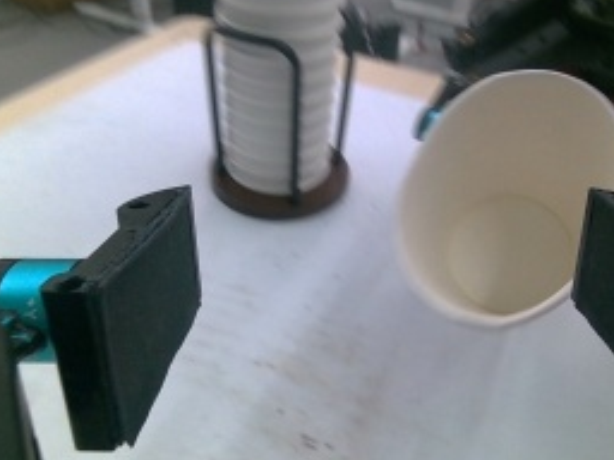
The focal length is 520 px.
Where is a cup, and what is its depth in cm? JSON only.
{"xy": [528, 142], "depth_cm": 18.3}
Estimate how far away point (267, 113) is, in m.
0.338
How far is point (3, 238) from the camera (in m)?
0.336
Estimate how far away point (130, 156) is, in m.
0.419
